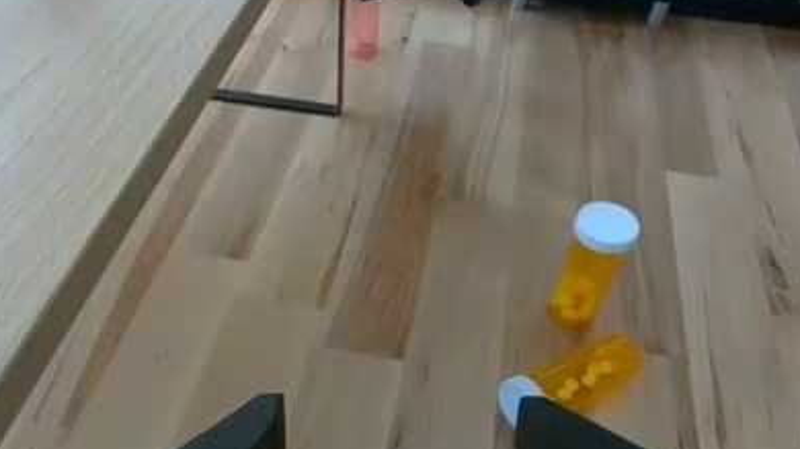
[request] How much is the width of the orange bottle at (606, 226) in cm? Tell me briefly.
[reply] The orange bottle at (606, 226): about 2.4 cm.
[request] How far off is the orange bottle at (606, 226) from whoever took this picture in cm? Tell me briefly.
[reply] 28.8 cm or so.
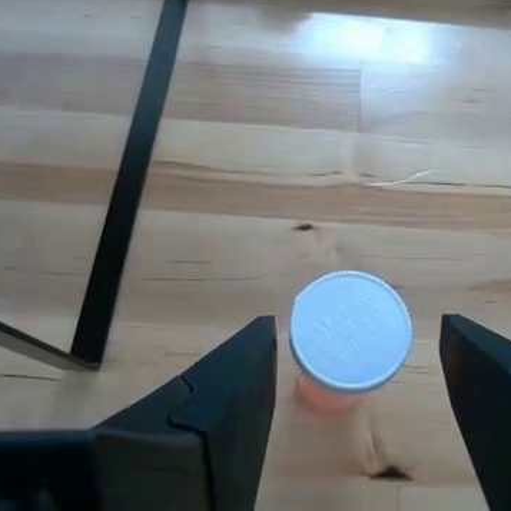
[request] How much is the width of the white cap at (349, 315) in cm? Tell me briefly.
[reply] The white cap at (349, 315): about 2.5 cm.
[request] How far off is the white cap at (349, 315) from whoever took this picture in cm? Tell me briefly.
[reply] 10.0 cm or so.
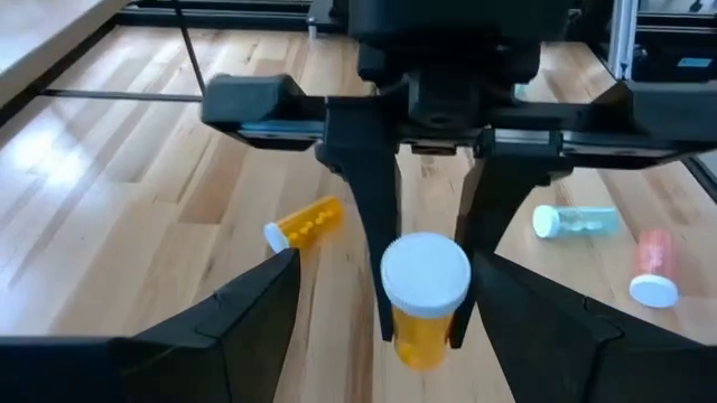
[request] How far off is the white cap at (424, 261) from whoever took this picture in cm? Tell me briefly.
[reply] 11.1 cm or so.
